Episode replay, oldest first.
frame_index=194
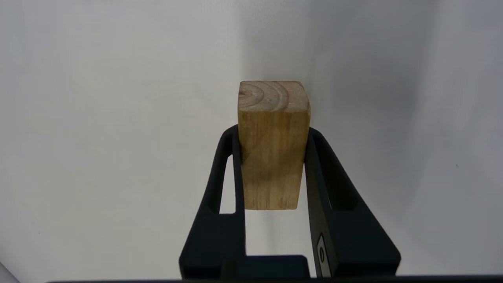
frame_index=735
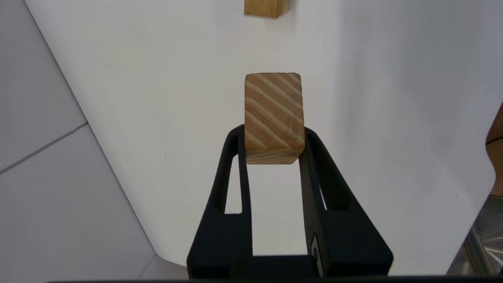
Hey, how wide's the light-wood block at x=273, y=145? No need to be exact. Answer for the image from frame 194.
3 cm
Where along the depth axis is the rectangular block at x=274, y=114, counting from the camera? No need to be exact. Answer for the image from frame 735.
11 cm
